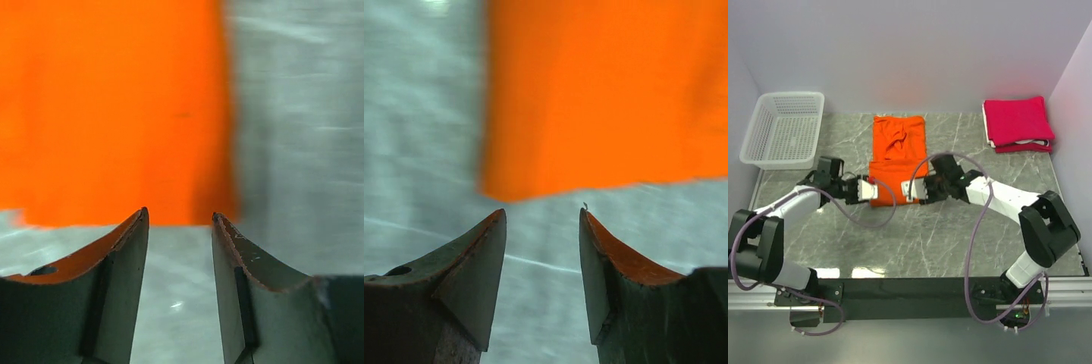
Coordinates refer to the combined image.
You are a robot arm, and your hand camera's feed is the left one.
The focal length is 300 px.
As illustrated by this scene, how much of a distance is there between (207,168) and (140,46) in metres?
0.11

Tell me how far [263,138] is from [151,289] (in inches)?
5.63

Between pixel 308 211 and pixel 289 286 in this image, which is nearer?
pixel 289 286

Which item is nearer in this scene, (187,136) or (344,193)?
(344,193)

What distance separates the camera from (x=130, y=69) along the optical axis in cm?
23.1

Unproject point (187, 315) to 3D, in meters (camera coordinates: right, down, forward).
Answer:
(0.004, 0.100, 0.219)

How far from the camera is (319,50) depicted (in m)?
0.18

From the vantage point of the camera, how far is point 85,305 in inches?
2.54

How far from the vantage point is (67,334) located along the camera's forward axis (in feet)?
0.20

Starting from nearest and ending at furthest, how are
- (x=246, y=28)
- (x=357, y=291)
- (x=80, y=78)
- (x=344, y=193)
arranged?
1. (x=357, y=291)
2. (x=344, y=193)
3. (x=246, y=28)
4. (x=80, y=78)

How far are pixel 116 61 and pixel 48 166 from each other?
113mm

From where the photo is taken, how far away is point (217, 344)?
8.23 inches

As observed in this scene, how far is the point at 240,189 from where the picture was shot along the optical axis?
20.4cm

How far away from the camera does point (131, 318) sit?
0.370 ft

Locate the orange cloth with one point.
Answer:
(94, 114)

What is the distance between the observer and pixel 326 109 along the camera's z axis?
7.17 inches

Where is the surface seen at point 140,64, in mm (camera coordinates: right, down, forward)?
(-31, -90, 226)

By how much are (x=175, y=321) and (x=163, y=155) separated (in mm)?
126
